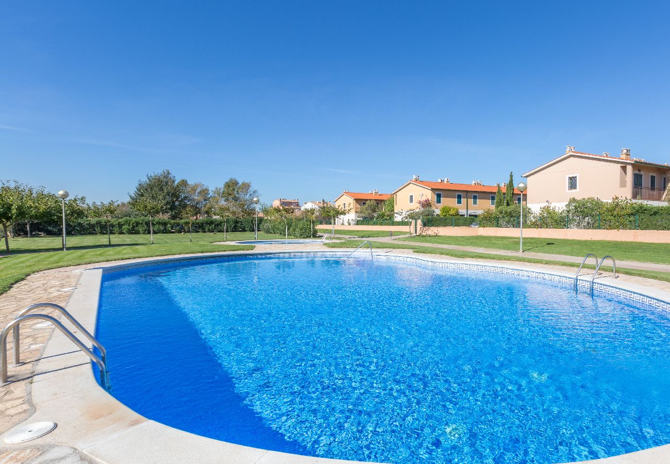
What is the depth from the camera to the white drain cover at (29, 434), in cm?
261.1
